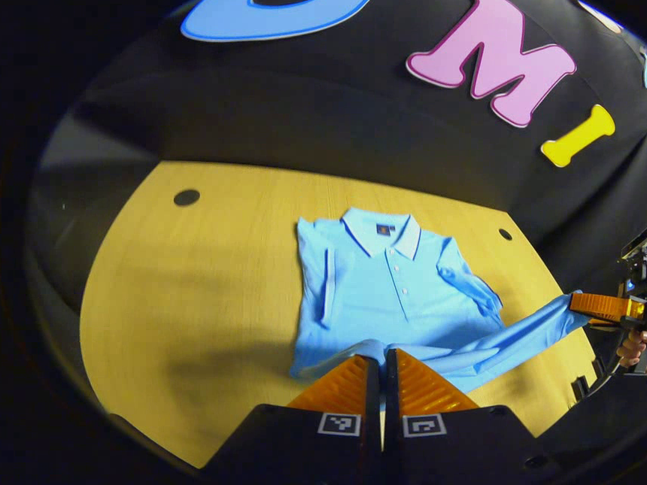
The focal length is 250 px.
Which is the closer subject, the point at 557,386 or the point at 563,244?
the point at 557,386

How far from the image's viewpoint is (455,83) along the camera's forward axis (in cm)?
27.7

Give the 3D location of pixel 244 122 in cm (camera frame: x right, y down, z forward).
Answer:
(-15.7, -23.8, 37.1)

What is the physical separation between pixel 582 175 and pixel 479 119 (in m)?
0.56

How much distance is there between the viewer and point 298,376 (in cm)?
25.3

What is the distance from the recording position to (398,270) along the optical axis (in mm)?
401

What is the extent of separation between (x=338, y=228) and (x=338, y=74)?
312 mm

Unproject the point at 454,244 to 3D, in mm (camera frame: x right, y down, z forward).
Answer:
(283, 3, 470)

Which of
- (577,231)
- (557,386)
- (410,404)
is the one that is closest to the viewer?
(410,404)

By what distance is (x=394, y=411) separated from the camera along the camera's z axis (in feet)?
0.23

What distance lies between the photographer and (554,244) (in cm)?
57.2

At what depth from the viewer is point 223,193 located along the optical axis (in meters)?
0.47

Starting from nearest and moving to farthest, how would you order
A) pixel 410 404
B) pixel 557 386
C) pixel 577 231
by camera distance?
pixel 410 404
pixel 557 386
pixel 577 231

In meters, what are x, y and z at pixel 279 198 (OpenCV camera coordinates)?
(-0.095, -0.103, 0.491)

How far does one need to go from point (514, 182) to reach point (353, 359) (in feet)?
2.36

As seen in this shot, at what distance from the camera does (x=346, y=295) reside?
1.152 feet

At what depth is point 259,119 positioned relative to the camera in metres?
0.37

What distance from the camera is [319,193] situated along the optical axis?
0.53 m

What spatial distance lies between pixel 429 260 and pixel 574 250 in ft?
2.07

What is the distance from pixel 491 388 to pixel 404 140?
0.55 meters

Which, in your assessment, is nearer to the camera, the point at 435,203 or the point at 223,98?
the point at 223,98

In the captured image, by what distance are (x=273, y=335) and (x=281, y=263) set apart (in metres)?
0.13
